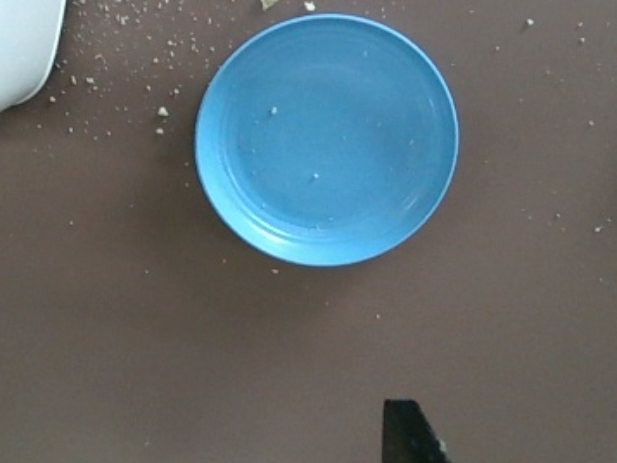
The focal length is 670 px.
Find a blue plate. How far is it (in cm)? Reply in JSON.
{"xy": [325, 140], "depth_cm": 52.3}
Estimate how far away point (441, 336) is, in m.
0.576
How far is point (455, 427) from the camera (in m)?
0.605
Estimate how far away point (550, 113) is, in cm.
51.3
